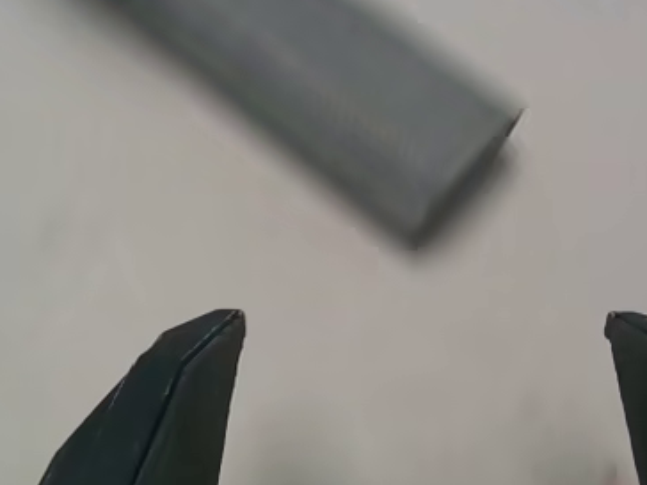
checking depth order, the spot at (134,480) or the spot at (352,22) nearer the camera? -> the spot at (134,480)
Looking at this photo, is the spot at (207,381) or the spot at (507,445) farther from where the picture was taken? -> the spot at (507,445)
Guess how far the spot at (80,262) is from the lens. -> 19.5 cm
What's the depth of the spot at (267,23) in this frame? -> 21.8 cm
Guess how far the spot at (304,185) is from the lens. -> 22.1 cm
How far from the spot at (207,381) is the spot at (507,445)? -> 11.1 cm
